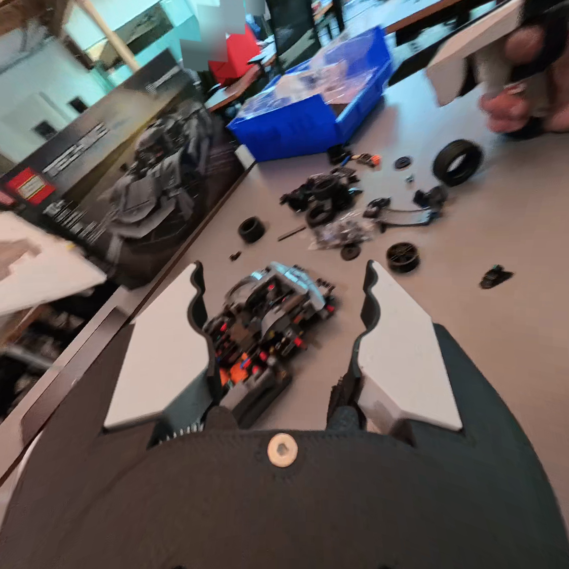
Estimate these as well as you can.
What's the distance to the box at (x=129, y=190) from the camera position?
It's 45.7 centimeters away.
If you measured from the camera, would point (x=414, y=115) or the half-built car at (x=271, y=321) be closer?
Going with the half-built car at (x=271, y=321).
Depth estimate for the worktop at (x=461, y=322), please.
Depth: 19.8 centimeters.
